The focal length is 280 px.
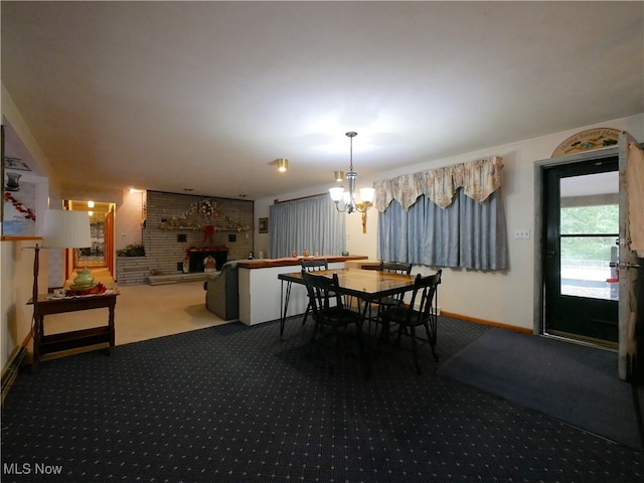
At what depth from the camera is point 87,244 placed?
2.42m

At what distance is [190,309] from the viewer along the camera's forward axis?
426cm

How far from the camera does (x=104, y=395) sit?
1942 millimetres

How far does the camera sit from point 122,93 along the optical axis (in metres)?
2.17

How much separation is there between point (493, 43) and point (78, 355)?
404 cm

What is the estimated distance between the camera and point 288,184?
5.88 meters

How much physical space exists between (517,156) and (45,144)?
18.3 feet

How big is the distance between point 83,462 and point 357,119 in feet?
9.77

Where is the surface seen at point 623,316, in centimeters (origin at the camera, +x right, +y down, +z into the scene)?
(231, 57, 213)

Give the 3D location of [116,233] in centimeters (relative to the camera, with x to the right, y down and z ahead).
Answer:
(-502, -18, 678)

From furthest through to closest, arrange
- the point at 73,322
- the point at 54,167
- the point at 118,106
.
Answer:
the point at 54,167
the point at 73,322
the point at 118,106

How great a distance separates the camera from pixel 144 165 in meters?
4.30

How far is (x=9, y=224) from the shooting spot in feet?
11.3

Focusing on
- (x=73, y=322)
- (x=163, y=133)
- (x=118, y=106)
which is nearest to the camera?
(x=118, y=106)

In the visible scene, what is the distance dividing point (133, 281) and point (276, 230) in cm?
355

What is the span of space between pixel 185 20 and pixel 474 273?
387 centimetres

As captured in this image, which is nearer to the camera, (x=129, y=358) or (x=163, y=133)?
(x=129, y=358)

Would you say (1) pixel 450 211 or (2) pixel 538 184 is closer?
(2) pixel 538 184

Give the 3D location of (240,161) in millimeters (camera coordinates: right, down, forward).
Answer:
(-1188, -1174, 4078)

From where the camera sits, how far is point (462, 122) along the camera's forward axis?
271 cm

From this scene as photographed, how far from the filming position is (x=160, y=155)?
12.4 feet

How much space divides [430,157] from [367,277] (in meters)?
2.08

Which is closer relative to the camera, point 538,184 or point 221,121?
point 221,121
